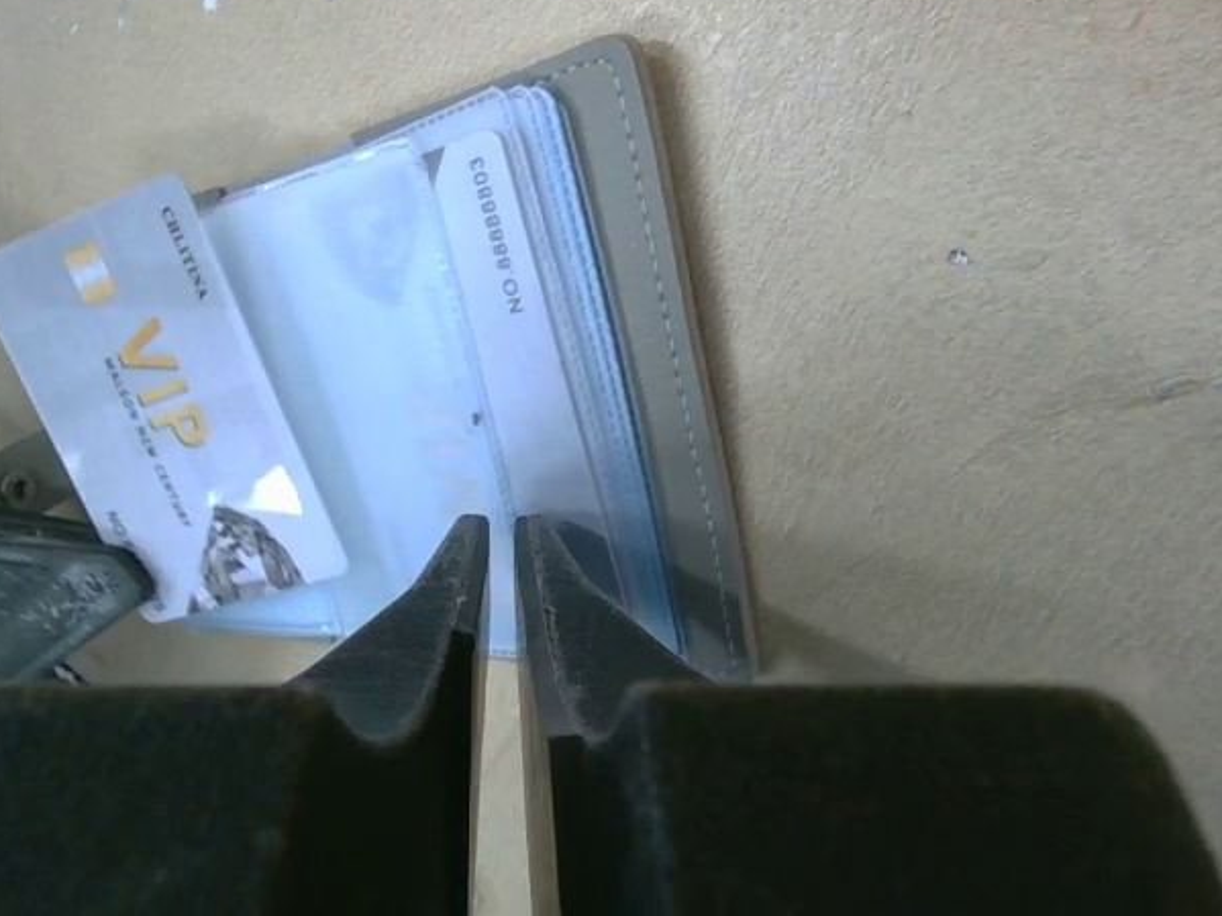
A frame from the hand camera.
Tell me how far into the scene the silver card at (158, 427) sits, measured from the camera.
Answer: It's 18.0 cm away.
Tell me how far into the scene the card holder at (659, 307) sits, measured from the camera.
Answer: It's 13.0 cm away.
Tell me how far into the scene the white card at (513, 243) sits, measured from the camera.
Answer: It's 13.7 cm away.
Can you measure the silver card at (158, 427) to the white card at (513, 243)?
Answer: They're about 8.9 cm apart.
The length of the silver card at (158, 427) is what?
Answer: About 8.3 cm, I think.
